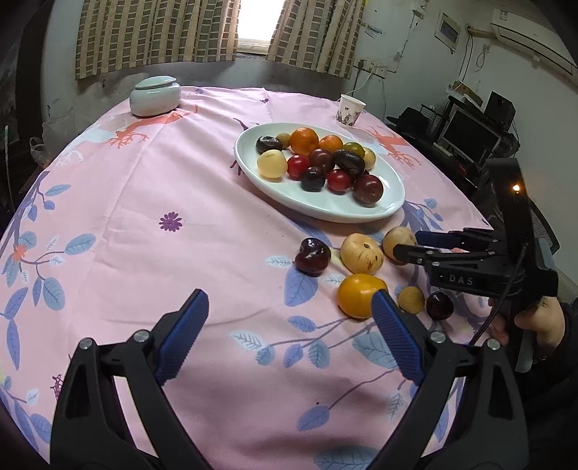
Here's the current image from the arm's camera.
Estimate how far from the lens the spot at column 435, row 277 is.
14.6 centimetres
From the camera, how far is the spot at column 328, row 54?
81.4 centimetres
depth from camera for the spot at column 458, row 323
18.2 centimetres
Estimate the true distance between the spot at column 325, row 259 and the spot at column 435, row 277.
9.8 centimetres
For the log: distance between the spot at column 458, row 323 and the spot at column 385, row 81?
149.4 centimetres
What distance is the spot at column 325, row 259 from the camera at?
19.2 centimetres
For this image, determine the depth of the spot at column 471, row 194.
81.9 centimetres
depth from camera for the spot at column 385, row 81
111.9 centimetres
